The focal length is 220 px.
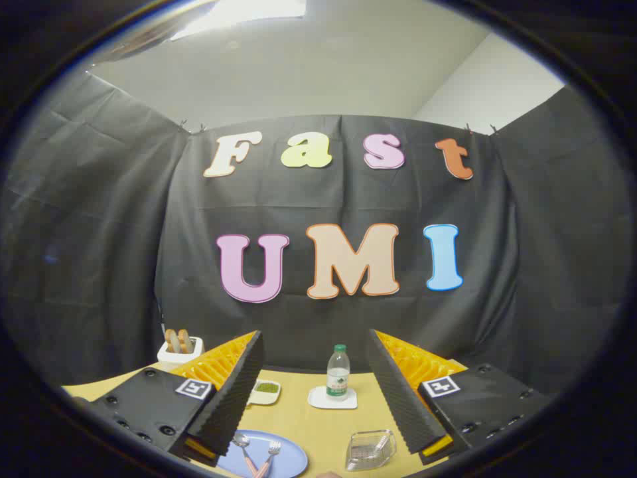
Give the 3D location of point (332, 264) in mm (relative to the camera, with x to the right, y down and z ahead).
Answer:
(54, 110, 811)

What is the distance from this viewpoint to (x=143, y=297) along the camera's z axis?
29.91 inches

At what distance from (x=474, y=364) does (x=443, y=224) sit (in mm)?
714

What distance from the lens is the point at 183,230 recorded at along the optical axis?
89.2 centimetres

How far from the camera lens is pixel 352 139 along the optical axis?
37.45 inches

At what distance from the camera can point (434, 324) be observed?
70.8 centimetres

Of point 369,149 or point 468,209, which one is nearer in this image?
point 468,209

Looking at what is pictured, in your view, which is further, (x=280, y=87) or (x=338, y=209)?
(x=280, y=87)

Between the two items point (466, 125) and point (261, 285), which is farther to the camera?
point (466, 125)

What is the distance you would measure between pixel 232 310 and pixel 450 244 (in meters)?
0.946

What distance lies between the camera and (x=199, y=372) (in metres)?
0.075

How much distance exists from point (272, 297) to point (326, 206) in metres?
0.464

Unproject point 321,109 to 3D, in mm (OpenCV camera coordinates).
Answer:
(27, -1534, 1873)

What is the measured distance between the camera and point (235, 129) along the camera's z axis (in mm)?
1047

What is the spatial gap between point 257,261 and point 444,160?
1.015 meters

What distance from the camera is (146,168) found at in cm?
83.3

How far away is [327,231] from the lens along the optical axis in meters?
0.843
